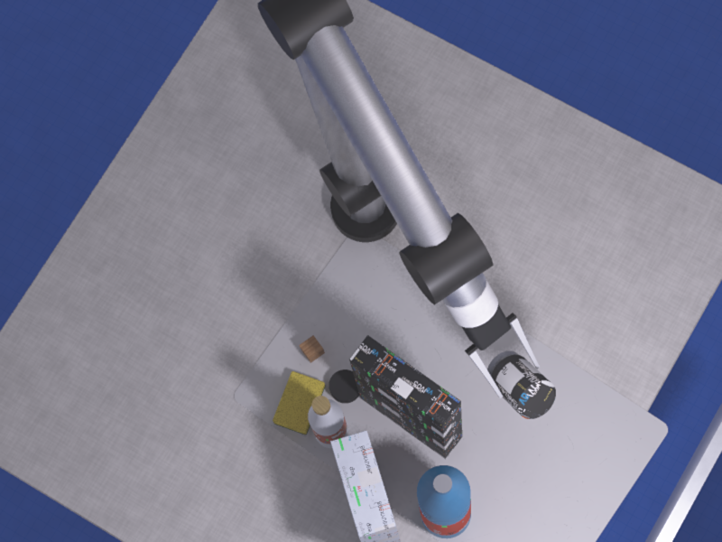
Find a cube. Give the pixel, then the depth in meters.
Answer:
[311,349], 3.217 meters

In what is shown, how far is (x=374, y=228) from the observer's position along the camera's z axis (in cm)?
327.0

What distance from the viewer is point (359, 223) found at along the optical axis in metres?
3.27

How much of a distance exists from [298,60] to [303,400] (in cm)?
72.2

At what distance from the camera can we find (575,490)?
3.15 m

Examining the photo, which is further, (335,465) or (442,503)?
(335,465)

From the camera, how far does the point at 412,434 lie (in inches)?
124.91

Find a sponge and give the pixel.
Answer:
(298,402)

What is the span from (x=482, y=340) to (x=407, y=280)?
49.3cm

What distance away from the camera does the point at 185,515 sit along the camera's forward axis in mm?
3181

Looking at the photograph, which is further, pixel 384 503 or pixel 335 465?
pixel 335 465

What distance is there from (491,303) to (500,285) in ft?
1.65

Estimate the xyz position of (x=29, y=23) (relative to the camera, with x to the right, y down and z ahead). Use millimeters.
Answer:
(-777, -578, 4207)

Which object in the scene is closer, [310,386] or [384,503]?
[384,503]

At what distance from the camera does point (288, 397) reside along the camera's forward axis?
3.20 metres

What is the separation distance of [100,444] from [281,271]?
453 millimetres

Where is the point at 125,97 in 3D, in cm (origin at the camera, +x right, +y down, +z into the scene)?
(-54.2, -40.1, 413.9)

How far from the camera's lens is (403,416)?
10.082 ft

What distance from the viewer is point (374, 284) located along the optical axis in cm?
327.7
